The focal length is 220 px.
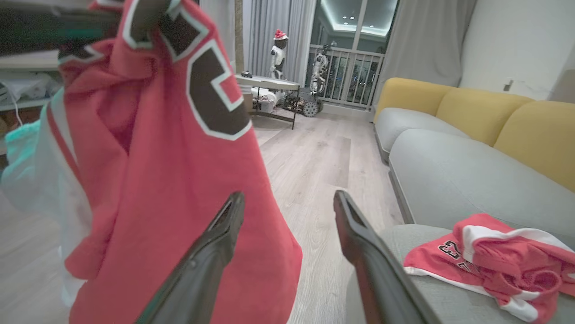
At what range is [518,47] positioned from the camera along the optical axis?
6.128ft

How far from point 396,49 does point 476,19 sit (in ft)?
3.12

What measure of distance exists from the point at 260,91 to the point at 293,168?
6.088ft

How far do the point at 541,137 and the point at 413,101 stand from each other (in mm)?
1566

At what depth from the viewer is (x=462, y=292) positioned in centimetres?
32.5

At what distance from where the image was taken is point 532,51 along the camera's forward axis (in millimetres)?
1686

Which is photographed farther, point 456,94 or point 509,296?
point 456,94

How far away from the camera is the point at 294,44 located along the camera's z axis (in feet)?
11.22

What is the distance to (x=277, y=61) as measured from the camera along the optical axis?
10.476 ft

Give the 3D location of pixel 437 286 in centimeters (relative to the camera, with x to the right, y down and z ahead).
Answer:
(22.7, 18.9, 33.5)

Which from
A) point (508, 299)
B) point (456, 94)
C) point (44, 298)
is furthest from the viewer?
point (456, 94)

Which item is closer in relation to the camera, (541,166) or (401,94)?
(541,166)

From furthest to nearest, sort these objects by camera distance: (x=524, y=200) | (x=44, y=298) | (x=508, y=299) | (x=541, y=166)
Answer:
(x=541, y=166)
(x=524, y=200)
(x=44, y=298)
(x=508, y=299)

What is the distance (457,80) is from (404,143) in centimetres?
228.9

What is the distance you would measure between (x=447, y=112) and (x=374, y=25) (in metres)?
1.96

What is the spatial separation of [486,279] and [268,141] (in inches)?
69.26

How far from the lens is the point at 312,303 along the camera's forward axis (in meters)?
0.66

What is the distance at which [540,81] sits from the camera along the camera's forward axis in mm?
1565

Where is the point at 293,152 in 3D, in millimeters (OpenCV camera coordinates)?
(51, -75, 1805)

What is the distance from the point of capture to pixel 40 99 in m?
1.14

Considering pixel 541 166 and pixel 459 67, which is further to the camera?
pixel 459 67

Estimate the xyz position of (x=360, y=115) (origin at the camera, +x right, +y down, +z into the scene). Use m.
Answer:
(1.172, -0.736, 3.568)

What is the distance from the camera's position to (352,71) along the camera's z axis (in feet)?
11.94
